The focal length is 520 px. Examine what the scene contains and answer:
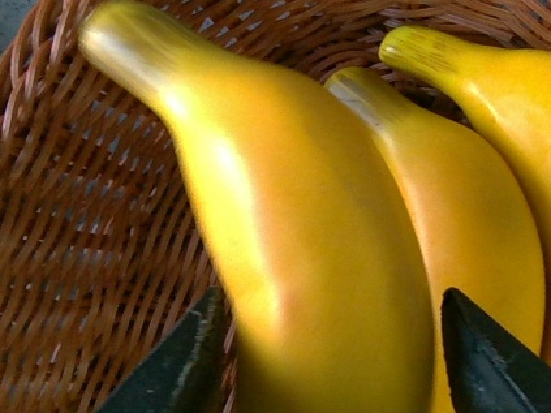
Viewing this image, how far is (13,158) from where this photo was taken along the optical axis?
0.477 feet

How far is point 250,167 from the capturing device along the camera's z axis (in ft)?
0.296

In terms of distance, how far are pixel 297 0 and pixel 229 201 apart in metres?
0.103

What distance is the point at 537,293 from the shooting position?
5.26 inches

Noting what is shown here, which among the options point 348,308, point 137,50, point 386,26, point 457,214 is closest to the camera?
point 348,308

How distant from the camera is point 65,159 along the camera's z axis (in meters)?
0.157

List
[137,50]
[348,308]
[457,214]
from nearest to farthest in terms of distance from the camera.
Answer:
[348,308] < [137,50] < [457,214]

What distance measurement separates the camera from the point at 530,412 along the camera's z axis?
2.75 inches

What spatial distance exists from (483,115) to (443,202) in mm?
31

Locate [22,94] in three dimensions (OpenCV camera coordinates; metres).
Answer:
(-0.069, -0.031, 0.141)

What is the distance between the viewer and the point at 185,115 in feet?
0.326

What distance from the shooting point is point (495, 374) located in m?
0.077

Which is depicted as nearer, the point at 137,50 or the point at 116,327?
the point at 137,50

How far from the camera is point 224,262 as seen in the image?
0.306ft

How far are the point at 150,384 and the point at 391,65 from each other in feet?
0.414

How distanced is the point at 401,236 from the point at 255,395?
0.037 meters

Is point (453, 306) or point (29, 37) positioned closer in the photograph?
point (453, 306)

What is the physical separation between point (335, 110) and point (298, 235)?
0.090ft

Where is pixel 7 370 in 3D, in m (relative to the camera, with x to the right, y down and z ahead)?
(-0.083, 0.051, 0.163)

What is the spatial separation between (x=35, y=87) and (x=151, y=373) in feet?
0.325

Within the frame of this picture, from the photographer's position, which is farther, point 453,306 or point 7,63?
point 7,63

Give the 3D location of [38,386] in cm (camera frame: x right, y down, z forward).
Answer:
(-7.7, 5.8, 17.2)

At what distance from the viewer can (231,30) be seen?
170 mm
